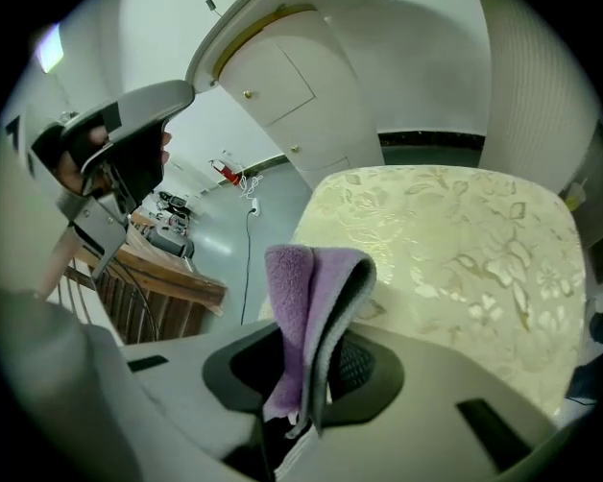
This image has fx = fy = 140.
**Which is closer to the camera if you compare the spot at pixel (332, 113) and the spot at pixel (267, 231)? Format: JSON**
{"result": "spot at pixel (332, 113)"}

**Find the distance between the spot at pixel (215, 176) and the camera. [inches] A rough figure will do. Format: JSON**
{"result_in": 83}

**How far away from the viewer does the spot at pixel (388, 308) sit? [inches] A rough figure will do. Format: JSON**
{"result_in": 4}

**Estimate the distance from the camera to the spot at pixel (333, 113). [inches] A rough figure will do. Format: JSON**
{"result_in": 13}

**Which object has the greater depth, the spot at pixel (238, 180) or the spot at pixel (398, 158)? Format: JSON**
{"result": "spot at pixel (238, 180)"}

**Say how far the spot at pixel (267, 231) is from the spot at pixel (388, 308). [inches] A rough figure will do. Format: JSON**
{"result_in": 39}

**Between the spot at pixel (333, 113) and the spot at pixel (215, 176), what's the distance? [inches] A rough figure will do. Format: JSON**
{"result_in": 96}

